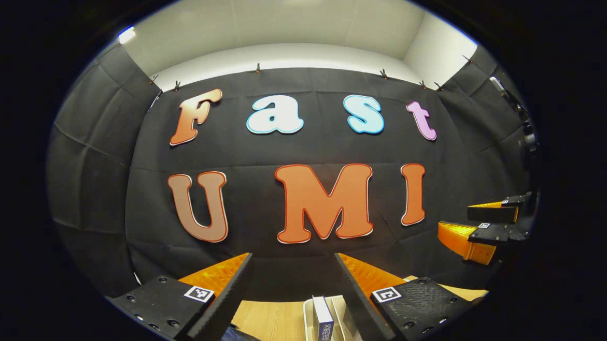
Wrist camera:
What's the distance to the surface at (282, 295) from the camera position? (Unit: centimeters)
approx. 51.0 cm
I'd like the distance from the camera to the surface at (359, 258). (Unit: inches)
approx. 21.6 in
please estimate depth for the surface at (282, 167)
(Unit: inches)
approx. 22.8 in
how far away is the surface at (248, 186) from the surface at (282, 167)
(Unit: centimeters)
approx. 14.4 cm
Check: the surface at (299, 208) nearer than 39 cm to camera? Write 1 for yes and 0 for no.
0
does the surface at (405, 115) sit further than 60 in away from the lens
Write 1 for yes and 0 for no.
0
